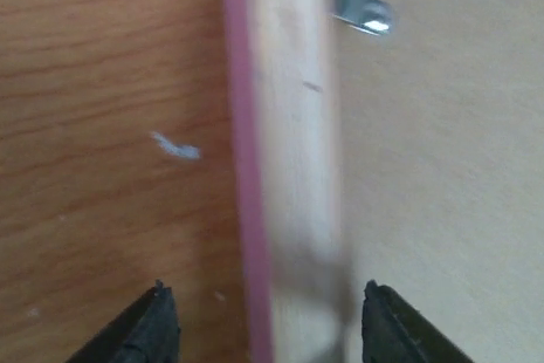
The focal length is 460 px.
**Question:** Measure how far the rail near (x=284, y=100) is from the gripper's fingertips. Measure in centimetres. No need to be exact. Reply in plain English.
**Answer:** The rail near (x=284, y=100) lies roughly 4 centimetres from the fingertips.

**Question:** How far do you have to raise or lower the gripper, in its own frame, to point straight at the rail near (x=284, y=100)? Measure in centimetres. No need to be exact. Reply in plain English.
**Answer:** The up/down offset of the rail near (x=284, y=100) from the tool axis, in the gripper's own frame, is 4 centimetres up.

